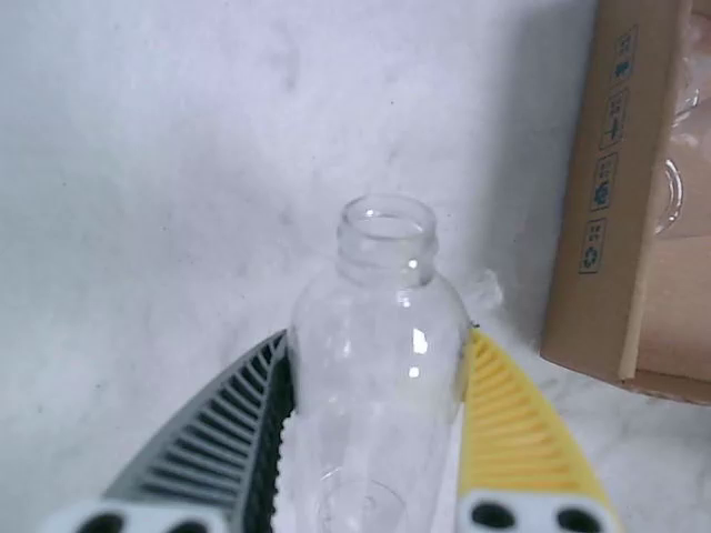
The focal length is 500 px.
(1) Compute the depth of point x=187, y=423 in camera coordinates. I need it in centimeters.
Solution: 9.4
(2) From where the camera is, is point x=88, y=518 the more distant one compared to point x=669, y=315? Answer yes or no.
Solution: No
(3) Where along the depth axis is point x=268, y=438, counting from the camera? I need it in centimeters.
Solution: 9.9
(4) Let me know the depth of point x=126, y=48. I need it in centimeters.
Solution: 19.2
